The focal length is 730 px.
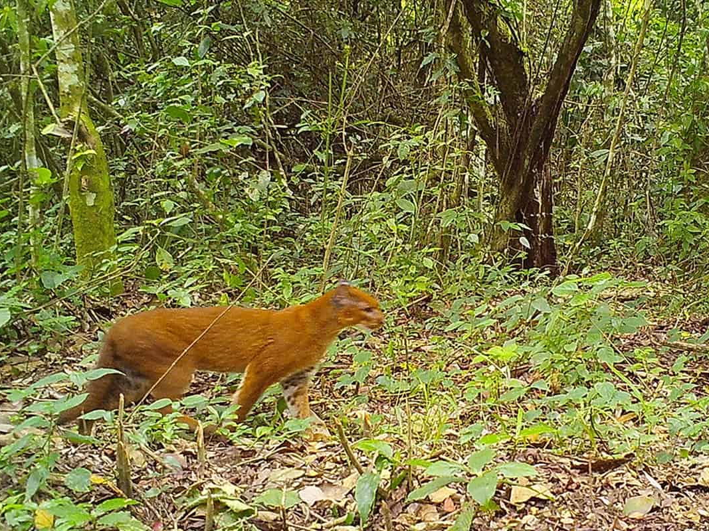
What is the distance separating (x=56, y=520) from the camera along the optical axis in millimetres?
2208

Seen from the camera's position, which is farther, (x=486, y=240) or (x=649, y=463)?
(x=486, y=240)

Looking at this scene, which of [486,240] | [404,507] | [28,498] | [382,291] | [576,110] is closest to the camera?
[28,498]

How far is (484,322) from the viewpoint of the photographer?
141 inches

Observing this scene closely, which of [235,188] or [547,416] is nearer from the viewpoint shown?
[547,416]

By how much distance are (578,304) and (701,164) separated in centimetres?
458

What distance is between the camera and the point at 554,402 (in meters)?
3.37

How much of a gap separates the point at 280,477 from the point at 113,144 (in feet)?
17.7

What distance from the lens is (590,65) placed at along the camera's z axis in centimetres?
781

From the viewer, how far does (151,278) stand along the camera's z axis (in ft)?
16.2

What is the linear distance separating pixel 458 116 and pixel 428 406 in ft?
12.1

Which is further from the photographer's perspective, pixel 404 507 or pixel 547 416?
pixel 547 416

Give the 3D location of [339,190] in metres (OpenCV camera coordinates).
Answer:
(-0.12, -0.59, 5.81)

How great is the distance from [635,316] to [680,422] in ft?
4.03

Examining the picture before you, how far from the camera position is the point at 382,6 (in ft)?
27.8

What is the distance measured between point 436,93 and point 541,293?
3516 millimetres

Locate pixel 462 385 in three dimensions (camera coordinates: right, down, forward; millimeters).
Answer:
(630, 702, 4270)

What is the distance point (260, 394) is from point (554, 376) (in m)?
1.56

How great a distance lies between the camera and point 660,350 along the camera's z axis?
16.0 feet

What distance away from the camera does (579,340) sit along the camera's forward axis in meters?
3.98

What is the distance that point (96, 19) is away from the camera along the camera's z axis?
539 centimetres

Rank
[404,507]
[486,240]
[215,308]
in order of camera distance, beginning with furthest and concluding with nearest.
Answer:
[486,240] > [215,308] > [404,507]

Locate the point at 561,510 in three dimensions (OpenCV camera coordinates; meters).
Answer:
(0.79, 0.93, 2.77)
